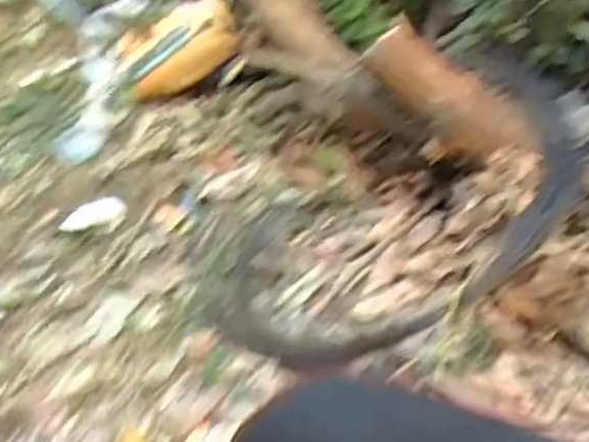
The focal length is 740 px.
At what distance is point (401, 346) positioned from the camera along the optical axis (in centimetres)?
92.4

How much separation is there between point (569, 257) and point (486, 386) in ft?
0.611

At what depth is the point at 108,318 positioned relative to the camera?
105.6cm

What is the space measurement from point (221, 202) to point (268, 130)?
0.969ft

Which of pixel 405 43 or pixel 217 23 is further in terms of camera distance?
pixel 217 23

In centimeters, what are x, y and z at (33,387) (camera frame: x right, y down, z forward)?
(-33.9, 21.6, 97.5)

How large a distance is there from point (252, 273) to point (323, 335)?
0.637ft

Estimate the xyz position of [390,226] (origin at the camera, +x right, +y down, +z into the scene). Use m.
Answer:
(0.142, 0.008, 1.088)

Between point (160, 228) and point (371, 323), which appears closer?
point (371, 323)

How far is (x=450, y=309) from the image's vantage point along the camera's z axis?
2.906ft

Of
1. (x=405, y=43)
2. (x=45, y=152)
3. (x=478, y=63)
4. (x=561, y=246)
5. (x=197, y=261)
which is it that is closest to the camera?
(x=561, y=246)

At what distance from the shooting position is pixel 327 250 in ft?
3.641

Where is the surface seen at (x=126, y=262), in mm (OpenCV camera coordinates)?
(-261, 65, 1163)

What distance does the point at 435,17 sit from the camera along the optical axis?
1.289 m

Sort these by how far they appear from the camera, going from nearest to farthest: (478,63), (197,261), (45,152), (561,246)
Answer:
(561,246), (197,261), (478,63), (45,152)

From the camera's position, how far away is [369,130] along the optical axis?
117.2cm

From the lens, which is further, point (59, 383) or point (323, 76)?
point (323, 76)

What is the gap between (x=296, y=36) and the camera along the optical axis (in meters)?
1.481

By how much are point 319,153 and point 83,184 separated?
447 millimetres

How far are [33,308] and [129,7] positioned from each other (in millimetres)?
729

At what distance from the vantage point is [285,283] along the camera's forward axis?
1071mm

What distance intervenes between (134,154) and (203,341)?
58.7 centimetres

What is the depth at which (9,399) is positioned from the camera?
3.010 feet
